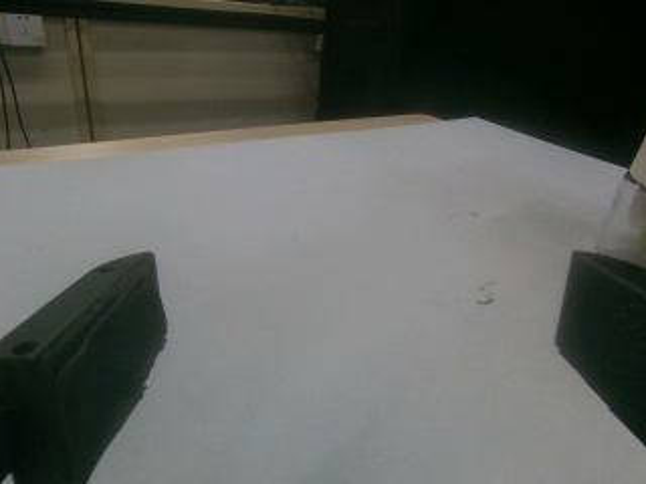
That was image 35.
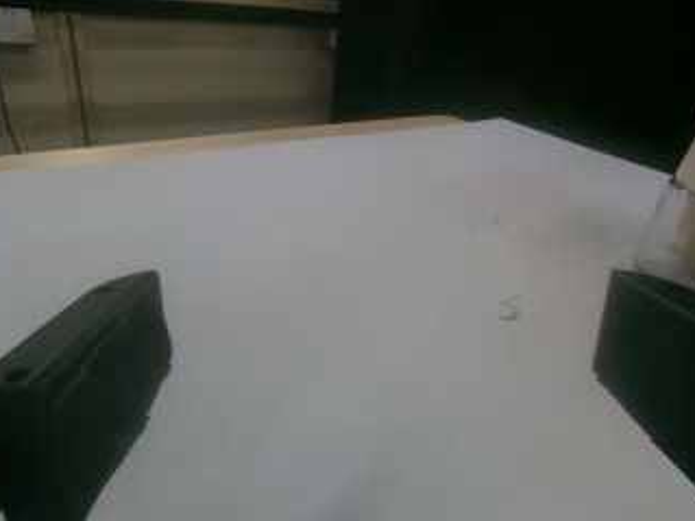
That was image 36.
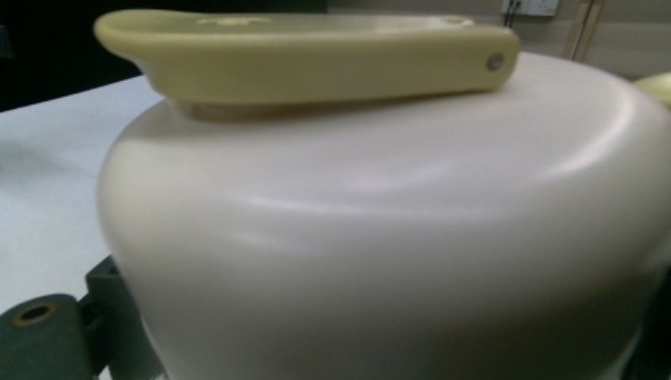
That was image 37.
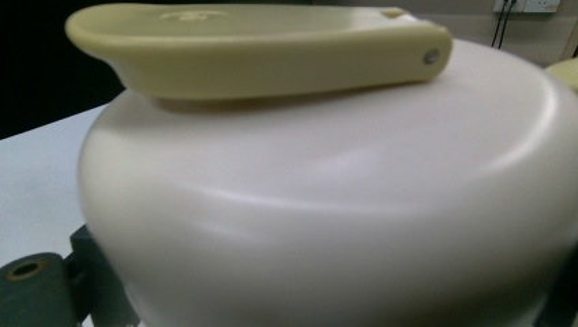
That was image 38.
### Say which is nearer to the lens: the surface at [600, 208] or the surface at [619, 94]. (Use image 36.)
Should be the surface at [600, 208].

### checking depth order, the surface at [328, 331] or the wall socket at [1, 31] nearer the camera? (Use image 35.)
It looks like the surface at [328, 331] is nearer.

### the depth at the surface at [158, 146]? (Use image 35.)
That's 47.2 cm.

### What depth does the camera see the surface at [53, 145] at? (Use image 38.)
Approximately 29.1 cm.

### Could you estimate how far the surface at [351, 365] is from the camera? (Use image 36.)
It's about 22.3 cm away.

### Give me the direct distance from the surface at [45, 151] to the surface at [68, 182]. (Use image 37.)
It comes to 7.9 cm.

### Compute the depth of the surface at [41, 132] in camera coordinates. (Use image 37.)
Roughly 33.9 cm.

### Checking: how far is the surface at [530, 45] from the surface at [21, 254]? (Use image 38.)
I'd say 136.5 cm.

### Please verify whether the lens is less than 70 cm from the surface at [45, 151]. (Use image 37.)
Yep.

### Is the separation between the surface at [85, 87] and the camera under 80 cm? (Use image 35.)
Nope.

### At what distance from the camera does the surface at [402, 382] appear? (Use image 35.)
20.7 cm from the camera.

